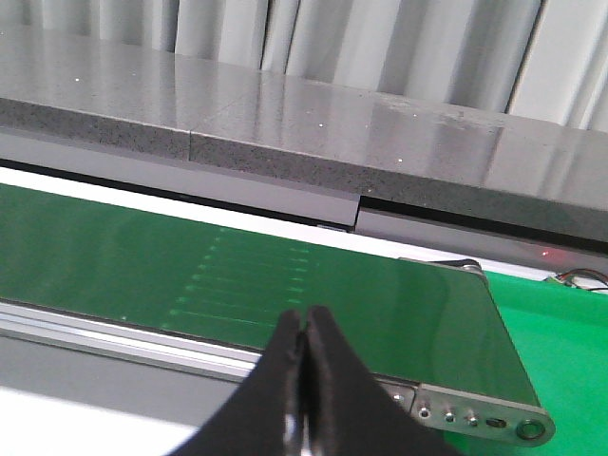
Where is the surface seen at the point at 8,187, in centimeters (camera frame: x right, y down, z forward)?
(-26.6, -2.7, 41.7)

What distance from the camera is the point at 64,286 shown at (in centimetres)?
30.7

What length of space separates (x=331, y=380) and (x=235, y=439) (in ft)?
0.071

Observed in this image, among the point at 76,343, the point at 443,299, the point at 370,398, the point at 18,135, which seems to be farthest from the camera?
the point at 18,135

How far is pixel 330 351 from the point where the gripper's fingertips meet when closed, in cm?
2.8

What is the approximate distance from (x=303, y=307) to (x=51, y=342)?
0.161 meters

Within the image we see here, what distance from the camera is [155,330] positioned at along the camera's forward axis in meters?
0.283

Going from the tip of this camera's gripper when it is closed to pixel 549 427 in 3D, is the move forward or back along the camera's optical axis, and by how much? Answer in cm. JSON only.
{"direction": "forward", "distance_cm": 14.4}

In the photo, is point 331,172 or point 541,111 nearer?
point 331,172

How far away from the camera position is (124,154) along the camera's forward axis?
565 millimetres

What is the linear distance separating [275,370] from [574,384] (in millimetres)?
386

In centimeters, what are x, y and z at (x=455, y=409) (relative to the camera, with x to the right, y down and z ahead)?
(8.4, 10.8, 26.5)

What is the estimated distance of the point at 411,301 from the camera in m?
0.346

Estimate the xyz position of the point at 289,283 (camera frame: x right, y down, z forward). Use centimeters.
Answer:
(-1.4, 4.9, 34.6)

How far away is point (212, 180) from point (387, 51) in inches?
21.56

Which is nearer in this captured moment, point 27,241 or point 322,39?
point 27,241

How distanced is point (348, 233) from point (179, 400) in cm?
31.7

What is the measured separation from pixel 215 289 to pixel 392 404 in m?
0.267

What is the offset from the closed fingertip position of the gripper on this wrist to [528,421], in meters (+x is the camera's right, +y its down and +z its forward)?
(0.122, 0.081, 0.144)

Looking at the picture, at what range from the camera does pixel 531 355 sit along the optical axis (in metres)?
0.408

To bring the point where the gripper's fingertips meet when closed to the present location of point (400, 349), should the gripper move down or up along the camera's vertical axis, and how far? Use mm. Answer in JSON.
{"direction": "down", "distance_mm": 51}

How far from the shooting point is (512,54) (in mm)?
934

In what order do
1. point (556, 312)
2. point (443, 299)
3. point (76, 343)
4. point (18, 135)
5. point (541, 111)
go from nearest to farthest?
1. point (76, 343)
2. point (443, 299)
3. point (556, 312)
4. point (18, 135)
5. point (541, 111)

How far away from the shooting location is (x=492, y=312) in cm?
34.8

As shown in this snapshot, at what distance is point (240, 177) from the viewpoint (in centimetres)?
56.3

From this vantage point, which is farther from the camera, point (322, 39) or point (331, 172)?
point (322, 39)

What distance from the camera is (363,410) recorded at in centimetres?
7.1
